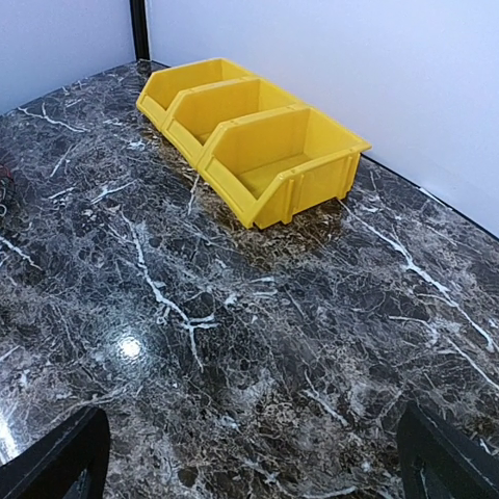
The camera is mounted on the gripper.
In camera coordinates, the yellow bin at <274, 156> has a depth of 19.0 in.
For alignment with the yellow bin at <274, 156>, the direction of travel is right.
